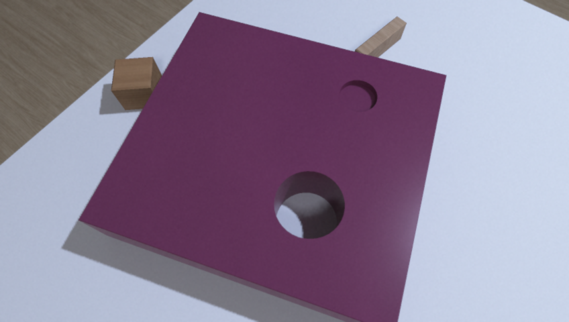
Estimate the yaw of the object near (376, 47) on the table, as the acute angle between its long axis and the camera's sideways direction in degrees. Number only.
43

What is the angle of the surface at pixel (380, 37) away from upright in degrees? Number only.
90

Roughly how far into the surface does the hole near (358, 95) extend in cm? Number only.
0.5

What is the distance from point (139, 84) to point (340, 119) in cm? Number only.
14.9

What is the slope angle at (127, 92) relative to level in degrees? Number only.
89

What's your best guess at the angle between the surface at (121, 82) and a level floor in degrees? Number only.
0

